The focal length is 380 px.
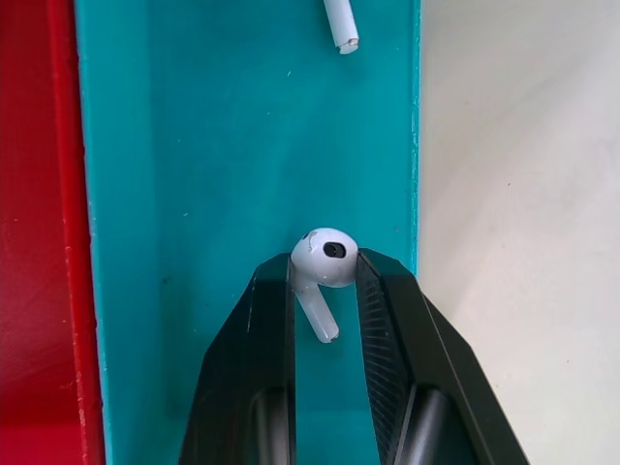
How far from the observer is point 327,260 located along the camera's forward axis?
0.094 meters

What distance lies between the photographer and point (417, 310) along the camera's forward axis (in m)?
0.069

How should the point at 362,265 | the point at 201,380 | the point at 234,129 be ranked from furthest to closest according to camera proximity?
the point at 234,129 → the point at 362,265 → the point at 201,380

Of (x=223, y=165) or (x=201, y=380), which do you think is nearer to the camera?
(x=201, y=380)

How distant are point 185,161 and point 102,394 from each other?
0.070 metres

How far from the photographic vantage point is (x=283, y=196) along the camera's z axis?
124 mm

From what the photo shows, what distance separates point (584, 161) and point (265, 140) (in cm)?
11.7

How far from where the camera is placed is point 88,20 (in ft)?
0.262

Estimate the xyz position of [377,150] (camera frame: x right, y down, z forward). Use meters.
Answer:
(0.023, -0.026, 0.123)

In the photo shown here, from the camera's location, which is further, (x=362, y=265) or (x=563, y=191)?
(x=563, y=191)

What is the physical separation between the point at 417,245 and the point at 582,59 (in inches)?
3.59

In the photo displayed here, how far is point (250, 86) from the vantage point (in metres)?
0.120

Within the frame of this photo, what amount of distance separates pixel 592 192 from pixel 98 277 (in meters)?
0.164

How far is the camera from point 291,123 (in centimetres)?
12.1

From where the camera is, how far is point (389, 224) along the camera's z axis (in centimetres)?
12.8

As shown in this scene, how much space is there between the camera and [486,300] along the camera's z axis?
14.1 cm

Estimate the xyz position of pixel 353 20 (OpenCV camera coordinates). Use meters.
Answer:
(0.014, -0.062, 0.111)

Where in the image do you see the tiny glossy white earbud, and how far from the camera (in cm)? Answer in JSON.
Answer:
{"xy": [325, 260], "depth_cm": 9.4}
